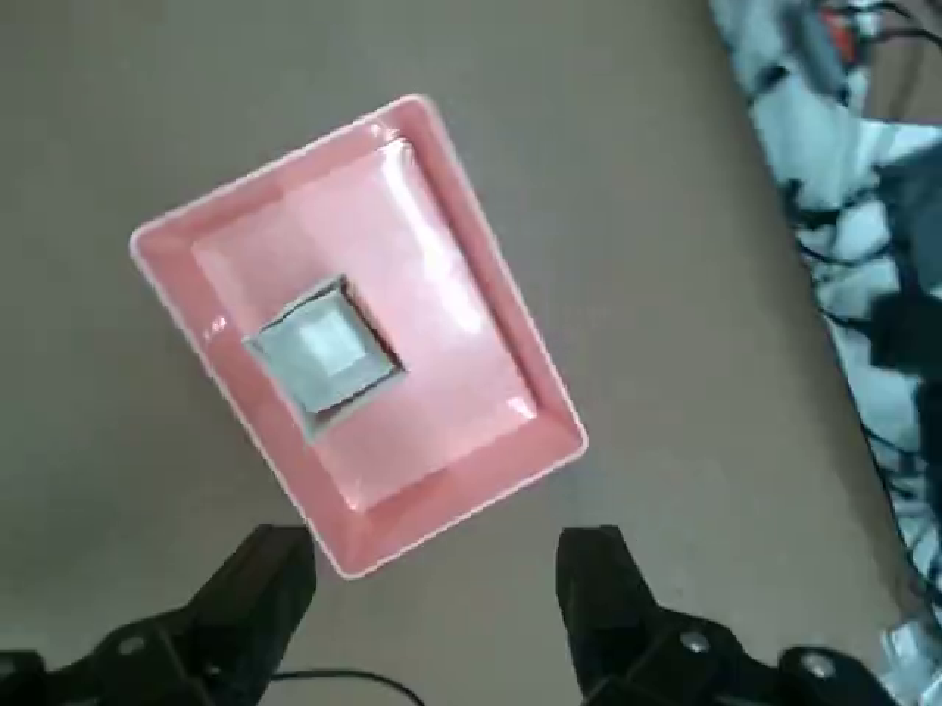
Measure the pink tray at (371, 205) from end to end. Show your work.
Actual span ≈ 32.2 cm
Opposite edges: (274, 163), (454, 522)
Span in pixels = √((454 − 274)² + (522 − 163)²) = 402 px
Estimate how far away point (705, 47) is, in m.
0.55
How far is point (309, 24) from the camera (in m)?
0.49
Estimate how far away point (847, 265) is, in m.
0.59
